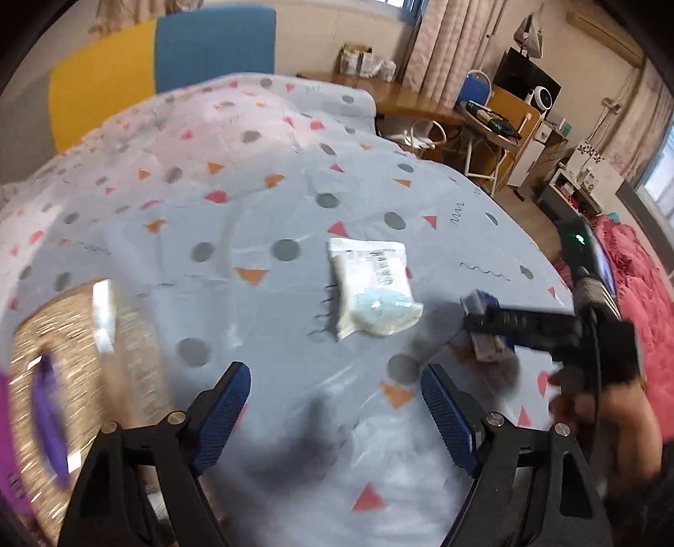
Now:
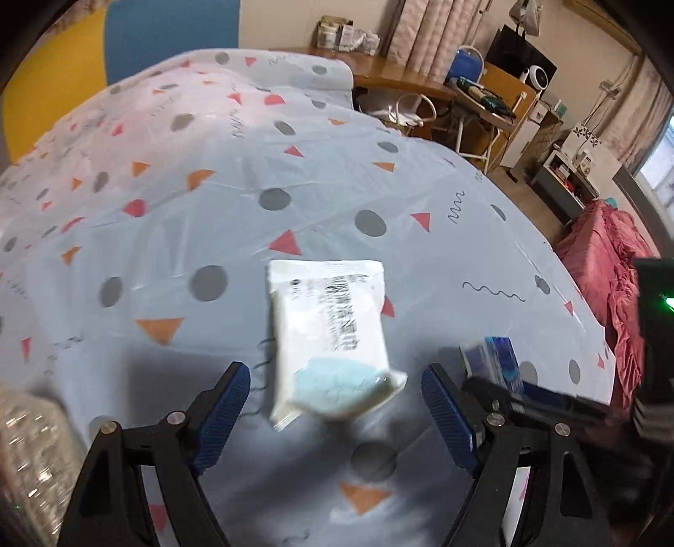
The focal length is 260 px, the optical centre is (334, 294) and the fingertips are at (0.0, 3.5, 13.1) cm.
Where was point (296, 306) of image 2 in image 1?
[351, 262]
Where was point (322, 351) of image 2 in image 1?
[371, 284]
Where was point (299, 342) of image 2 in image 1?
[355, 280]
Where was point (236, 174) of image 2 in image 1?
[301, 181]
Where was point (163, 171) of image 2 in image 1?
[240, 172]
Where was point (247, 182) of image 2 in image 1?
[308, 187]
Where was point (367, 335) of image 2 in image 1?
[398, 279]
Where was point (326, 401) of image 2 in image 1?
[374, 314]
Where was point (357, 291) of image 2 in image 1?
[390, 256]
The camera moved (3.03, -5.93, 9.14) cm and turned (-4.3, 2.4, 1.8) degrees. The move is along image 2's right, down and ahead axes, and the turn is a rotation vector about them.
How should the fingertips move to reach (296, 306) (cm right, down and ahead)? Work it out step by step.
Same point in image 1: (351, 262)
Lens distortion: small
Corrected for the turn = (351, 262) rotated by (4.3, -2.4, -1.8) degrees = (339, 242)
Disparity in y = 242 − 306 = -64 px
Pixels from centre = 242 − 294 = -52 px
Depth = (focal length × move down − pixels from centre × move ahead) ÷ disparity = (260 × (-5.93) − (-52) × 9.14) ÷ (-64) = (-1541.8 − (-475.28)) ÷ (-64) = -1066.52 ÷ (-64) = 16.7 cm
Right of the camera = (x − centre x) × depth ÷ focal length = (296 − 334) × 16.7 ÷ 260 = -2.4 cm
Down from the camera = (y − centre y) × depth ÷ focal length = (306 − 294) × 16.7 ÷ 260 = 0.8 cm
Offset = (right, down, depth) − fingertips = (-2.4, 0.8, 16.7) − (0.0, 3.5, 13.1) = (-2.4, -2.7, 3.6) cm
Would closing now pinch that exact spot? no
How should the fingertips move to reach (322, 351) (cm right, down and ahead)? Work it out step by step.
Same point in image 1: (371, 284)
Lens distortion: small
Corrected for the turn = (371, 284) rotated by (4.3, -2.4, -1.8) degrees = (359, 263)
Disparity in y = 263 − 351 = -88 px
Pixels from centre = 263 − 294 = -31 px
Depth = (focal length × move down − pixels from centre × move ahead) ÷ disparity = (260 × (-5.93) − (-31) × 9.14) ÷ (-88) = (-1541.8 − (-283.34)) ÷ (-88) = -1258.46 ÷ (-88) = 14.3 cm
Right of the camera = (x − centre x) × depth ÷ focal length = (322 − 334) × 14.3 ÷ 260 = -0.7 cm
Down from the camera = (y − centre y) × depth ÷ focal length = (351 − 294) × 14.3 ÷ 260 = 3.1 cm
Offset = (right, down, depth) − fingertips = (-0.7, 3.1, 14.3) − (0.0, 3.5, 13.1) = (-0.7, -0.4, 1.2) cm
Would closing now pinch that exact spot? maybe
